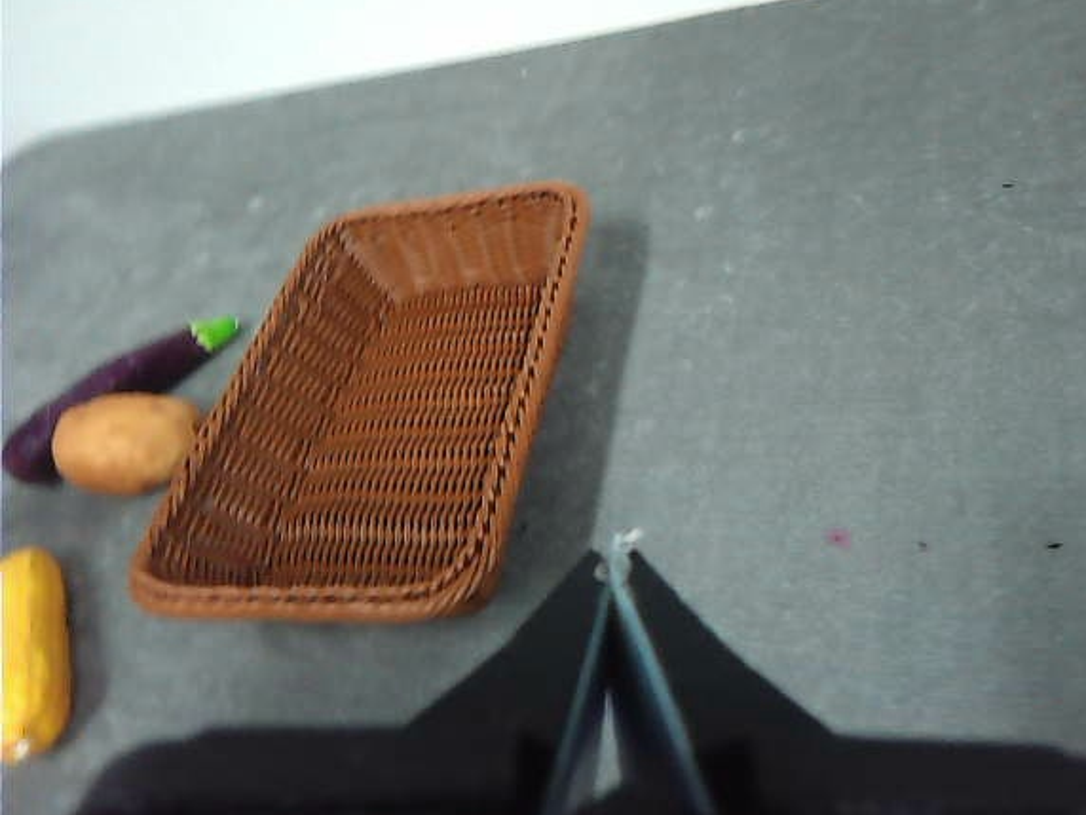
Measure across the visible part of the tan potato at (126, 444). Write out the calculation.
Physical size ≈ 6.0 cm
Edges: (126, 394), (126, 492)
Size in the image = 492 - 394 = 98 px
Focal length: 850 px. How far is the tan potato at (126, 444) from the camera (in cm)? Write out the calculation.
Distance from the camera = focal length × physical size / size in the image = 850 × 6.0 / 98 = 52.0 cm
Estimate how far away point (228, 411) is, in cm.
47.0
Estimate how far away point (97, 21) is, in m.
0.845
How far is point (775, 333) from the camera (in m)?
0.480
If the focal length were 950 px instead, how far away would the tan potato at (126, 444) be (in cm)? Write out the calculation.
Distance from the camera = focal length × physical size / size in the image = 950 × 6.0 / 98 = 58.2 cm
